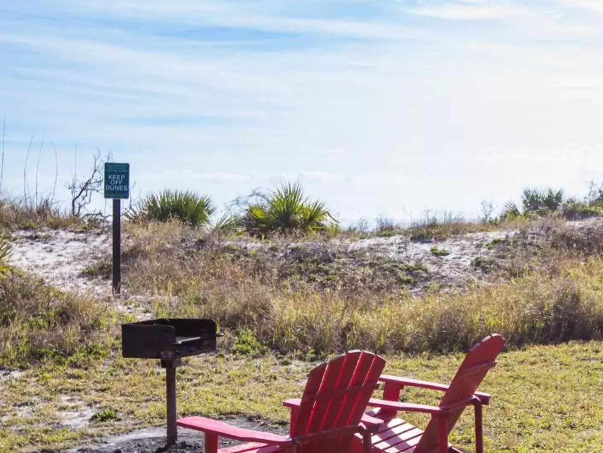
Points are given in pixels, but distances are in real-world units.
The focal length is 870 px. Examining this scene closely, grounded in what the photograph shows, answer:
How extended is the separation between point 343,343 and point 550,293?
3.00 m

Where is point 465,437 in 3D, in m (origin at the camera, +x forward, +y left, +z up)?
(6.46, -1.24, -1.60)

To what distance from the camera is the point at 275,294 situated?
1217 centimetres

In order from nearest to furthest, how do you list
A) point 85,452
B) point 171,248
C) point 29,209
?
point 85,452
point 171,248
point 29,209

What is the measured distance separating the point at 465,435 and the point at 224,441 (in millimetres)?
1899

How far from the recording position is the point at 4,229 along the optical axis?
667 inches

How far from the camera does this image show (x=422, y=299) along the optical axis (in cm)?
1229

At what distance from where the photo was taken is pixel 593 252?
51.3 ft

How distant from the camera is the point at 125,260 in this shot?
1492cm

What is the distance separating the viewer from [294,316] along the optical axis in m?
10.9

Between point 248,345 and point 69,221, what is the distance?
867 cm

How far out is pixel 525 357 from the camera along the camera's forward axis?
966 cm

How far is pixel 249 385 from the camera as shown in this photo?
8.67 metres

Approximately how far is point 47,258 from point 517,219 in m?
9.78

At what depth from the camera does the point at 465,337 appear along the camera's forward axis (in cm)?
1051

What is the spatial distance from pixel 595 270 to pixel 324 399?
10279 millimetres

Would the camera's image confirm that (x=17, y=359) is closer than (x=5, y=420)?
No

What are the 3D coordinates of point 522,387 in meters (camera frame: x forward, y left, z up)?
(8.10, -2.12, -1.55)

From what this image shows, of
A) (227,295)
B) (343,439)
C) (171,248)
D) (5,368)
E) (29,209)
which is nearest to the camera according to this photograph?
(343,439)

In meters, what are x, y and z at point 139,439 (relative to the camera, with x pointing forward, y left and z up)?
(6.85, 1.22, -1.63)

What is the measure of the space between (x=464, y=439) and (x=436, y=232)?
11391mm

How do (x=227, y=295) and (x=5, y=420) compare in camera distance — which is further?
(x=227, y=295)

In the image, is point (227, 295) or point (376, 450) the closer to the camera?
point (376, 450)
